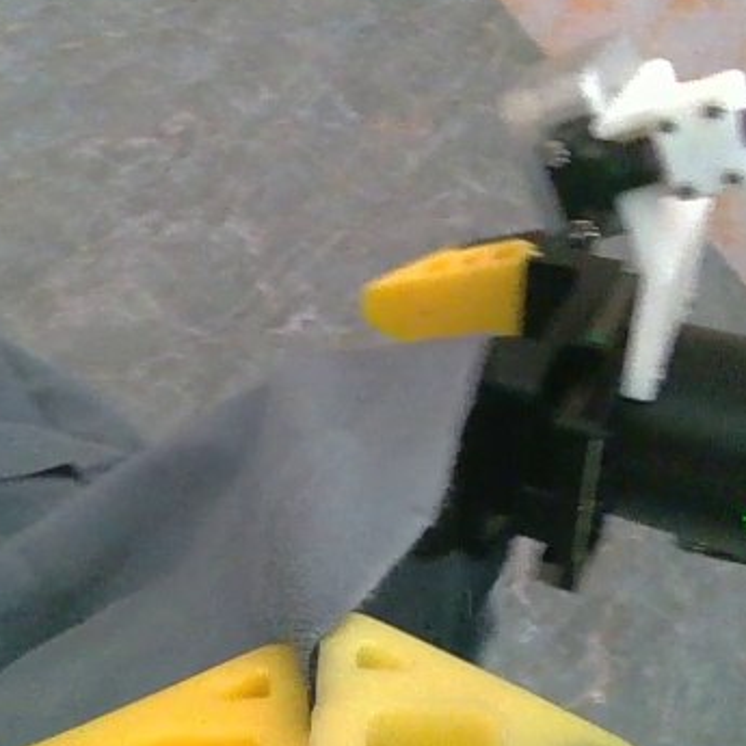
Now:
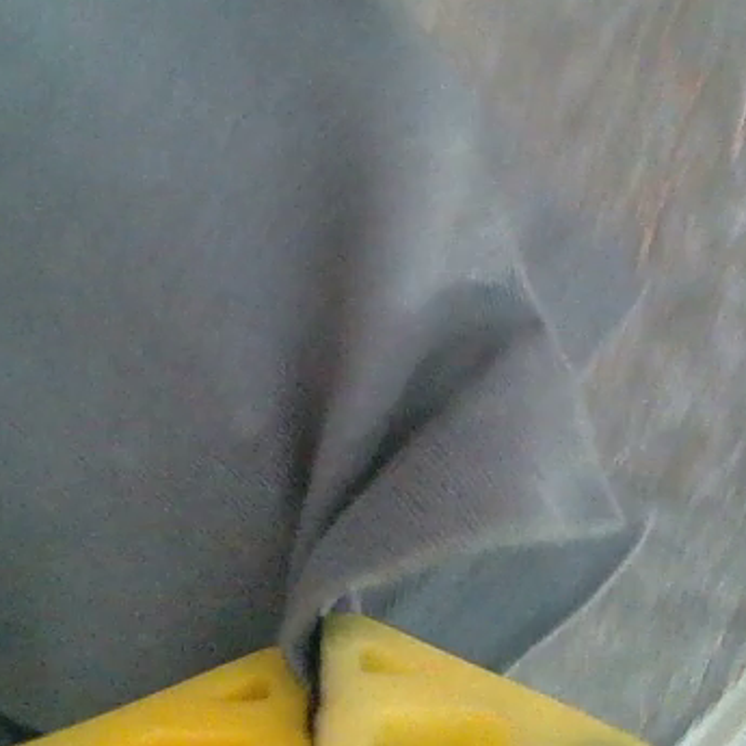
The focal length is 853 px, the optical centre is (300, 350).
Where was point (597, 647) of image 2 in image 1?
out of view
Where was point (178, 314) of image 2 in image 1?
hidden
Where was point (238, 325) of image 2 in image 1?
hidden
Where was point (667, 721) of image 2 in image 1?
out of view
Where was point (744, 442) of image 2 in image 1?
out of view
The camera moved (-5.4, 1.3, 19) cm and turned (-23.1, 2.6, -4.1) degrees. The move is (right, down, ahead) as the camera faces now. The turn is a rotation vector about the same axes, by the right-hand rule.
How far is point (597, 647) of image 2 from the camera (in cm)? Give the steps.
In image 1: out of view, so can't triangulate
Depth ≈ 24.4 cm
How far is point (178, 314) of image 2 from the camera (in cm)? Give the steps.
In image 1: hidden, so can't triangulate
Depth ≈ 20.1 cm
